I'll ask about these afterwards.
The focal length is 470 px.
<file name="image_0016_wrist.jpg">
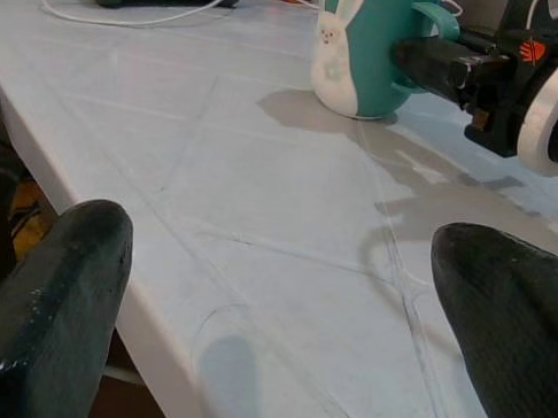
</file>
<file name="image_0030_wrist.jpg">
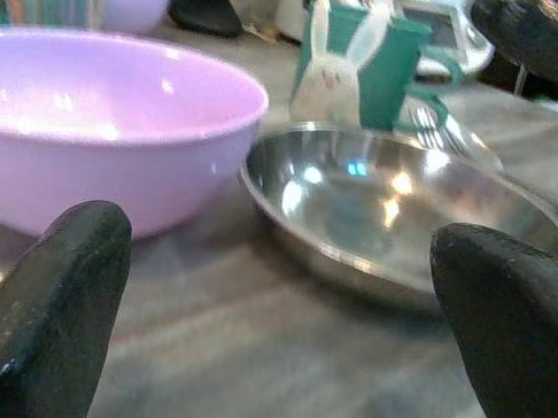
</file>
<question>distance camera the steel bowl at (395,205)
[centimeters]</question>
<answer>The scene depth at the steel bowl at (395,205) is 26.6cm.</answer>
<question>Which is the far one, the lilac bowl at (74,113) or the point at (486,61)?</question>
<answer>In terms of distance to the camera, between the lilac bowl at (74,113) and the point at (486,61) the larger belongs to the point at (486,61).</answer>
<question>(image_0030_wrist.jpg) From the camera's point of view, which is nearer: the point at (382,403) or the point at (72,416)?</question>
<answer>Of the two, the point at (382,403) and the point at (72,416), the one nearest the camera is the point at (72,416).</answer>
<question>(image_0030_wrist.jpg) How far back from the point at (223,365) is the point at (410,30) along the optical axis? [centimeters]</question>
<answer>Along the depth axis, the point at (410,30) lies beyond the point at (223,365) by 12.9cm.</answer>
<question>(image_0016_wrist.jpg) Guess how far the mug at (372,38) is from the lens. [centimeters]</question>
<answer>The mug at (372,38) lies at roughly 30.7cm from the camera.</answer>
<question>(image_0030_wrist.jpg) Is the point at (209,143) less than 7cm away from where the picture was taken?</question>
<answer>no</answer>
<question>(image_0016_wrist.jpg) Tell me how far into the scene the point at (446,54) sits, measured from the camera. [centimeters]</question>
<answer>From the lens, the point at (446,54) is about 26.0cm away.</answer>
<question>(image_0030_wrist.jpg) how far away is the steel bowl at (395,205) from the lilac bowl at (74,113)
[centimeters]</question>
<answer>From the lilac bowl at (74,113) to the steel bowl at (395,205) it is 17.9cm.</answer>
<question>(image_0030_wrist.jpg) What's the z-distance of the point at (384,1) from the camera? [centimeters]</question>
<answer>The estimated depth of the point at (384,1) from the camera is 59.4cm.</answer>
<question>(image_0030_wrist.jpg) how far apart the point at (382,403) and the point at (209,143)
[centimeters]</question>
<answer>The direct distance between the point at (382,403) and the point at (209,143) works out to 9.9cm.</answer>
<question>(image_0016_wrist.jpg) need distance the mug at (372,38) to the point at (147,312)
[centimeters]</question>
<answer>Between the mug at (372,38) and the point at (147,312), the distance is 23.0cm.</answer>
